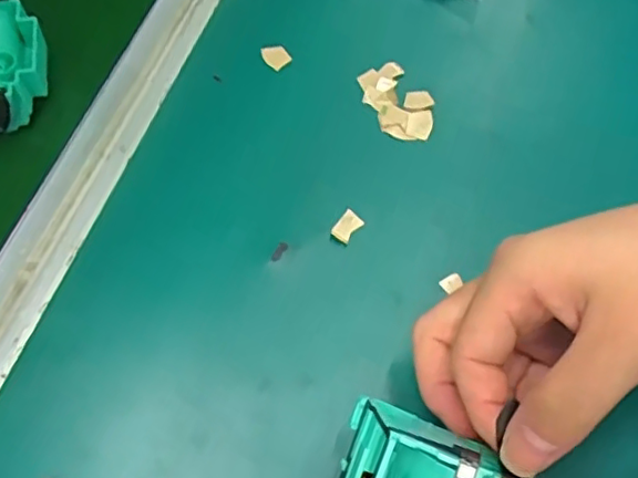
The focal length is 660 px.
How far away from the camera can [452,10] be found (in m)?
0.415

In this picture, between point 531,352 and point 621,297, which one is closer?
point 621,297

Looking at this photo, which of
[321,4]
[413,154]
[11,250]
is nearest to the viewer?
[11,250]

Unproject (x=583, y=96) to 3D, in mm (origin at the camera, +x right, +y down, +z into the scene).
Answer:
(165, -89, 413)

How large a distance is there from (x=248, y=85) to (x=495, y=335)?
219 millimetres

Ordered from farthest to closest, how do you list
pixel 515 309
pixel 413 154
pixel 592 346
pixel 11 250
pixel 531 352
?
pixel 413 154 > pixel 11 250 > pixel 531 352 > pixel 515 309 > pixel 592 346

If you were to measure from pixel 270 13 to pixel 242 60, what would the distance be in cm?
3.9

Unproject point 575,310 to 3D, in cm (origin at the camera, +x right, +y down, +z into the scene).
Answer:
(8.9, 2.5, 22.9)

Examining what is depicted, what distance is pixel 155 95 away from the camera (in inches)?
15.04

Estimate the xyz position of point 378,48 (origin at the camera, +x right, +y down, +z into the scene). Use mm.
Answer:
(36, -115, 399)

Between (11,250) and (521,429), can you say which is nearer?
(521,429)

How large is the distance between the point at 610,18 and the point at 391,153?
178mm

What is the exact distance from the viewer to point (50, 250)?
0.340 meters

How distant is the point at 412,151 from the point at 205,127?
11.8 centimetres

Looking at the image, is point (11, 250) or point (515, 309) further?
point (11, 250)

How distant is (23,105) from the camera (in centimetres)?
35.5

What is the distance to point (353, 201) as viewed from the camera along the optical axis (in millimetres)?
361

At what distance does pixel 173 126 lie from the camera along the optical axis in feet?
1.229

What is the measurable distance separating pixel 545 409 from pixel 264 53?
268 millimetres

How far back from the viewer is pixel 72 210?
34.8 centimetres

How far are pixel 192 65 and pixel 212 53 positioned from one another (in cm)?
1.5

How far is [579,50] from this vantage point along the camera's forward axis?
0.420 meters

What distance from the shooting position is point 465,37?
406mm
